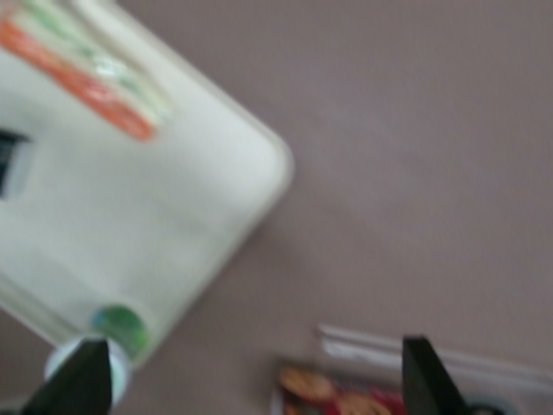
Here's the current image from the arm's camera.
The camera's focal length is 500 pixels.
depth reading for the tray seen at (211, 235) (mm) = 449
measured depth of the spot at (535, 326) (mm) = 473
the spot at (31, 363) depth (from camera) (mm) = 466
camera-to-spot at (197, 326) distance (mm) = 464
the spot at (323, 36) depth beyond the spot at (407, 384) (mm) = 293
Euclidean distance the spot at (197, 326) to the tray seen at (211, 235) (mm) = 85
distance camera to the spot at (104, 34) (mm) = 422
